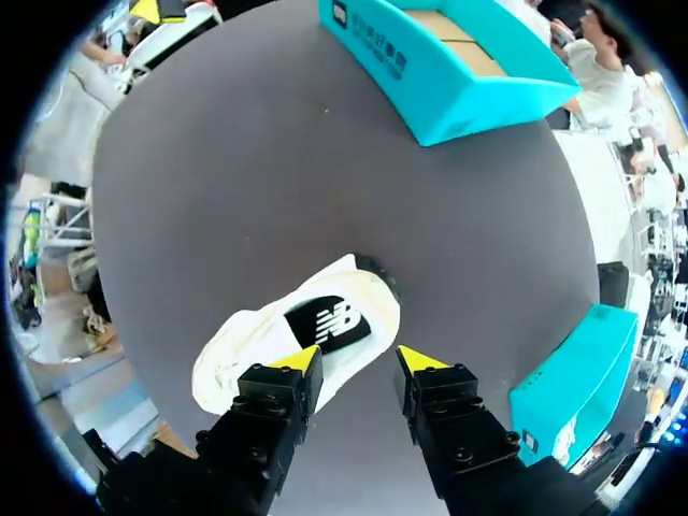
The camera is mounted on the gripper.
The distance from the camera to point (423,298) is twenty-six centimetres.
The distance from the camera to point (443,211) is twenty-six centimetres.
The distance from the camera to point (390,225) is twenty-six centimetres.
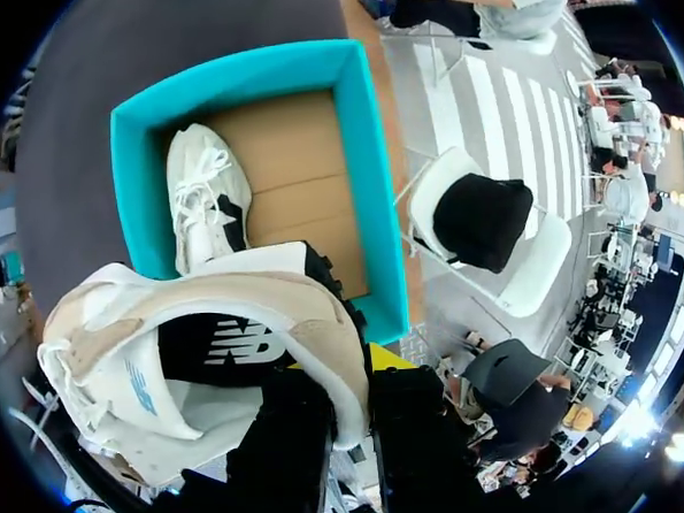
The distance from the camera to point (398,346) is fifty centimetres.
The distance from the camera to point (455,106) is one hundred sixteen centimetres.
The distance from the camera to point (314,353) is eight centimetres.
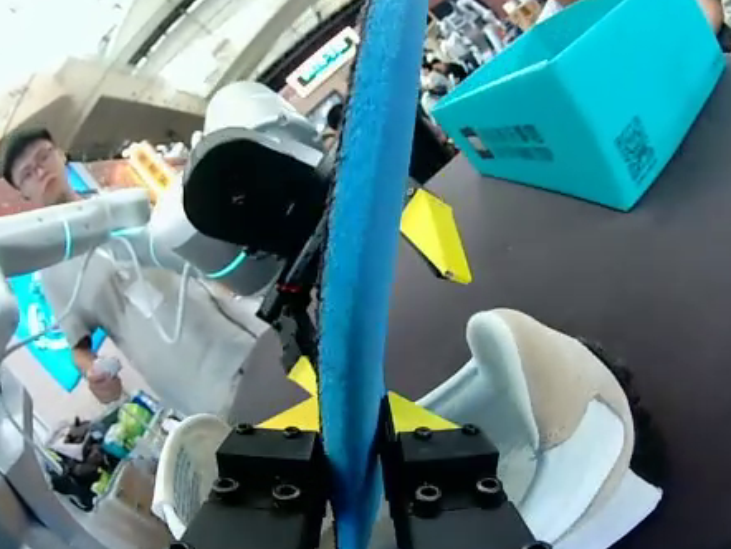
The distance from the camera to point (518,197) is forty centimetres.
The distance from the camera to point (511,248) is thirty-four centimetres.
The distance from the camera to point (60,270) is sixty-six centimetres.
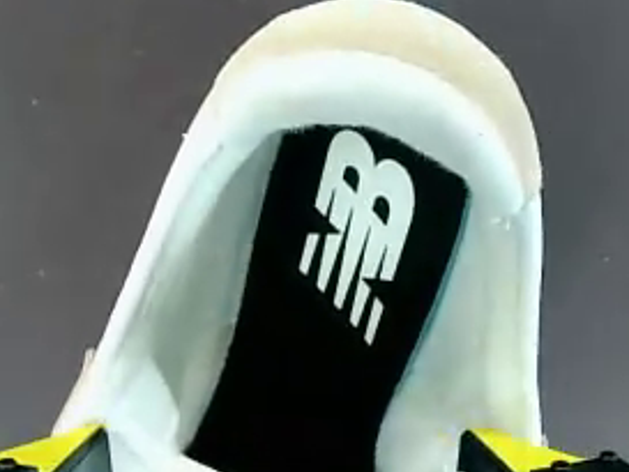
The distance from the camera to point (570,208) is seventeen centimetres.
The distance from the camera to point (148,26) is seventeen centimetres.
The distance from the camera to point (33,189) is eighteen centimetres.
